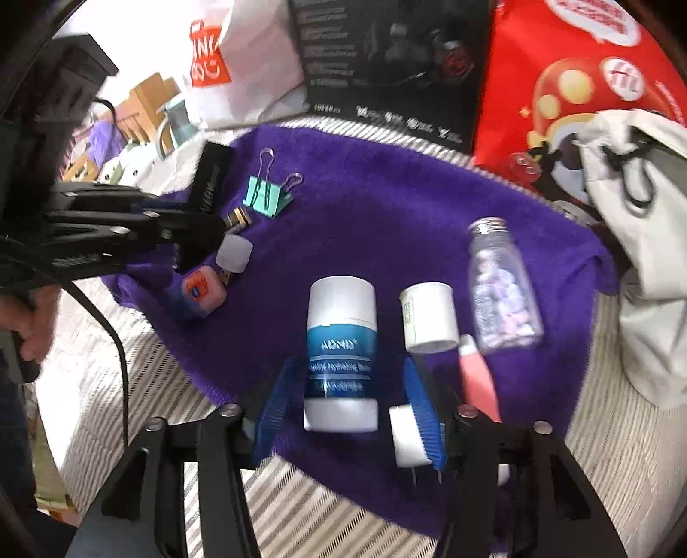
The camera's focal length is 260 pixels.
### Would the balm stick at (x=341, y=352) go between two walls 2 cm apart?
no

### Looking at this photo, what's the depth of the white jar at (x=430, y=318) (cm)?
12.6 cm

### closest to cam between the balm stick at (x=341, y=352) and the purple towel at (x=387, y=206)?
the balm stick

